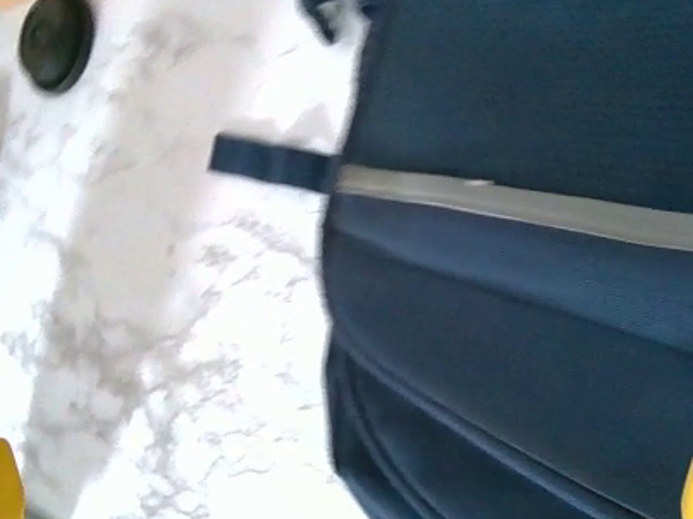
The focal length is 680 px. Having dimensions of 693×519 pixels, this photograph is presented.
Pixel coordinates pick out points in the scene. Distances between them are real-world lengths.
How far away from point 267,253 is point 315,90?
3.98 inches

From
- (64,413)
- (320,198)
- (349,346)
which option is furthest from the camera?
(64,413)

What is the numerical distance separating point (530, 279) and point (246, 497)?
0.947 ft

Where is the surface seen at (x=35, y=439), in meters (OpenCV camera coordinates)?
(-0.244, 0.141, 0.539)

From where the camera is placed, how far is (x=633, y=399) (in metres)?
0.154

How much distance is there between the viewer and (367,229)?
0.213 m

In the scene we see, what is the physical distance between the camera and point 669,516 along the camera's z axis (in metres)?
0.147

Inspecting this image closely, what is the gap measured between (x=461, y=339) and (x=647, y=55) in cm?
8.8

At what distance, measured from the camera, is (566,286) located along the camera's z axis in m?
0.166

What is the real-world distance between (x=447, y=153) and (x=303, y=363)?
0.214 metres

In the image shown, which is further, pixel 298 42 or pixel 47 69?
pixel 47 69

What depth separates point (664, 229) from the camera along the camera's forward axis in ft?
0.510

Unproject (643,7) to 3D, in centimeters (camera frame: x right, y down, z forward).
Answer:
(7.9, -6.7, 17.4)

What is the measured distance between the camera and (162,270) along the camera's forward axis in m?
0.462

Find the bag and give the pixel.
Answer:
(625, 57)

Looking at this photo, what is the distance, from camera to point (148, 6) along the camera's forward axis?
19.41 inches

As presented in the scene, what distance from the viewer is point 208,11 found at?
17.84 inches

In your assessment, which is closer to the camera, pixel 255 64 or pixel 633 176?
pixel 633 176
